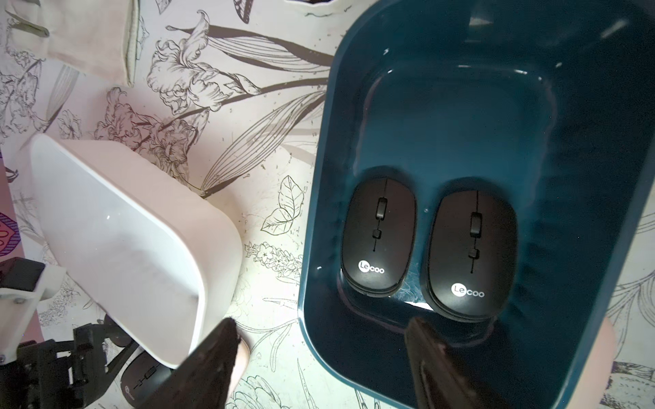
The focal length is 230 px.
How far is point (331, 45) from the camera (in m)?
0.209
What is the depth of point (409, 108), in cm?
19.2
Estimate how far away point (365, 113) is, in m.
0.202
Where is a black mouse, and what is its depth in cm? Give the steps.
Location: (380, 219)
Endpoints: (344, 230), (413, 242)
Size in pixels = √((413 − 344)² + (242 − 230)²) = 70 px
Actual size ≈ 5.6 cm
Depth = focal length × actual size / size in pixels = 230 × 5.6 / 70 = 18.4 cm
